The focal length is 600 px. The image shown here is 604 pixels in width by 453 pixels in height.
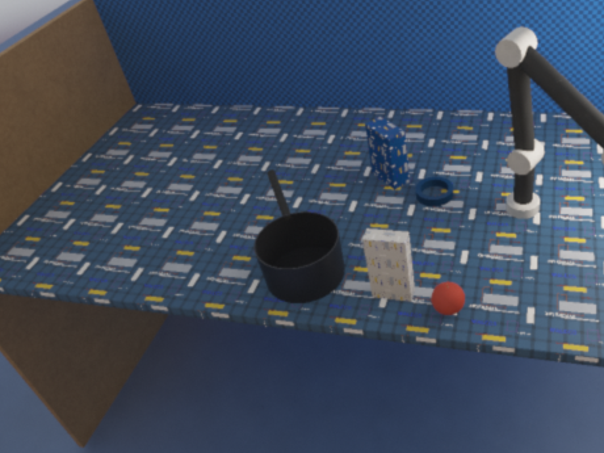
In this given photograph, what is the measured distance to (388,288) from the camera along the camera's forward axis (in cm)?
133.8

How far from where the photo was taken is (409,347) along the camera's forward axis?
2.279m

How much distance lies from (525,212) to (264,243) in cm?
65.3

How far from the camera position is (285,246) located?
1.532 metres

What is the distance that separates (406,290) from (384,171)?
458 millimetres

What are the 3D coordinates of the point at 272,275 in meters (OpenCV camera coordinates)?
(-0.064, 0.109, 1.372)

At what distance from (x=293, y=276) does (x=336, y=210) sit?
13.92 inches

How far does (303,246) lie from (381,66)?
0.720 meters

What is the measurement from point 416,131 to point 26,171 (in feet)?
3.913

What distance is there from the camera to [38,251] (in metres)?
1.758

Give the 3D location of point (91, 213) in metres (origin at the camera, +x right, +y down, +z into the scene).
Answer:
(-0.612, -0.039, 1.854)

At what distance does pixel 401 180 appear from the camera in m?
1.661

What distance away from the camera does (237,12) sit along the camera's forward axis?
6.459 ft

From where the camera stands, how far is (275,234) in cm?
149.6

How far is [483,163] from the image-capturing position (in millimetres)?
1682

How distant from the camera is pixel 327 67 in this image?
6.520 ft

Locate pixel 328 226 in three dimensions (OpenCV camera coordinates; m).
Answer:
(0.067, 0.000, 1.463)
